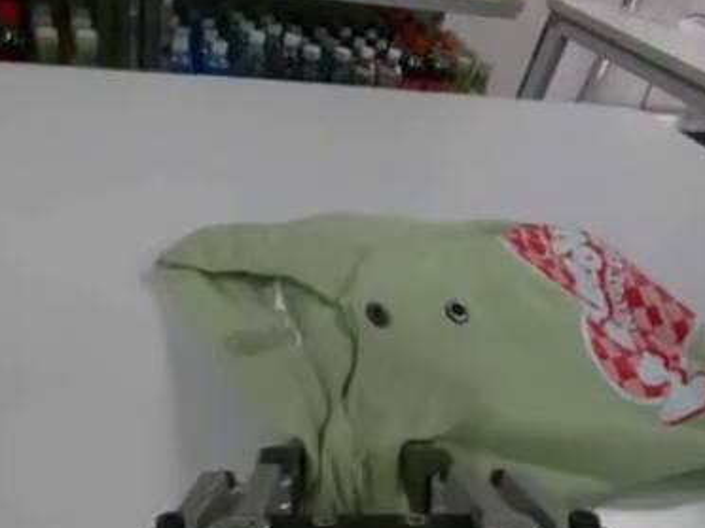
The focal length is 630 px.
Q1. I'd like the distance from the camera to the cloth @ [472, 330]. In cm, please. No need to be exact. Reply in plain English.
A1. The photo places the cloth @ [472, 330] at a depth of 34 centimeters.

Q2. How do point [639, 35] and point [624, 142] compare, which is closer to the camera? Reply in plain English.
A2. Looking at point [639, 35] and point [624, 142], what sits nearer the lens is point [624, 142].

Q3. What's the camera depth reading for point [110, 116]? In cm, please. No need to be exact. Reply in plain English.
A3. In camera coordinates, point [110, 116] has a depth of 49 centimeters.

